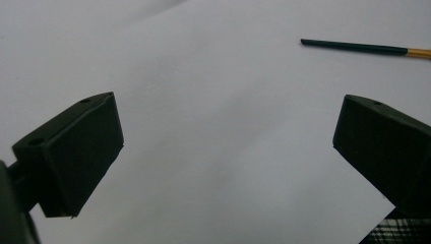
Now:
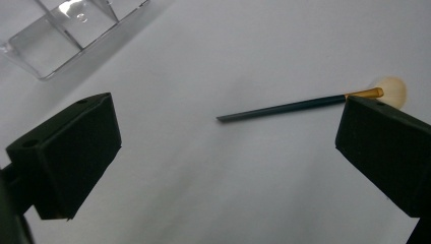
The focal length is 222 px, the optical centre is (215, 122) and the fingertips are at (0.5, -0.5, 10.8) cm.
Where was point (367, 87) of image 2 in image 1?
[428, 48]
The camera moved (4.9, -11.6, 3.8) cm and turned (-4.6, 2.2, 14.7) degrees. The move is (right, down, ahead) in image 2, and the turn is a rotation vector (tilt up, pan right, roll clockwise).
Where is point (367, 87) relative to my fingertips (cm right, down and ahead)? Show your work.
Same point in image 1: (428, 48)
Lens distortion: small
Without the rotation = (428, 48) rotated by (4.6, -2.2, -14.7) degrees = (393, -21)
Disparity in y = -21 - 87 = -108 px
Pixels from centre = -21 - 122 = -143 px
Depth = (focal length * move down - pixels from centre * move ahead) / disparity = (222 * (-11.6) - (-143) * 3.8) / (-108) = (-2575.2 - (-543.4)) / (-108) = -2031.8 / (-108) = 18.8 cm
Right of the camera ~ 13.0 cm
Down from the camera ~ -3.0 cm
Offset = (right, down, depth) - fingertips = (13.0, -3.0, 18.8) - (0.5, -0.5, 10.8) = (12.5, -2.5, 8.0) cm
If I closed now, would that point be between the fingertips? no
